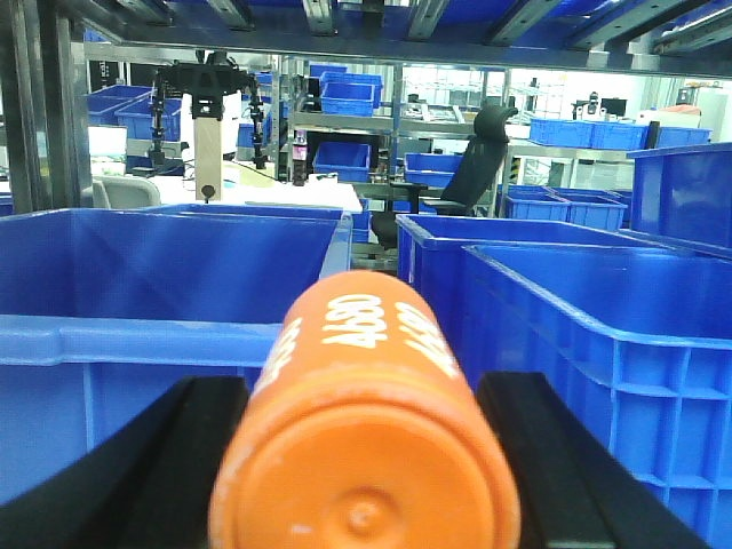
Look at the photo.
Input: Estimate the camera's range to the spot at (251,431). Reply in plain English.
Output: In camera coordinates, the spot at (251,431) has a depth of 81 mm.
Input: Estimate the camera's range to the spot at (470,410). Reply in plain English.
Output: In camera coordinates, the spot at (470,410) has a depth of 83 mm.
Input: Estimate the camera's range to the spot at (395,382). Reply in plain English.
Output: In camera coordinates, the spot at (395,382) has a depth of 82 mm.
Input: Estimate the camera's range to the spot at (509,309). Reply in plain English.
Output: In camera coordinates, the spot at (509,309) has a depth of 465 mm.
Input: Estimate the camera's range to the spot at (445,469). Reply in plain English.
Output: In camera coordinates, the spot at (445,469) has a depth of 77 mm.
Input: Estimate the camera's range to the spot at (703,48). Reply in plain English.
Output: In camera coordinates, the spot at (703,48) has a depth of 988 mm.
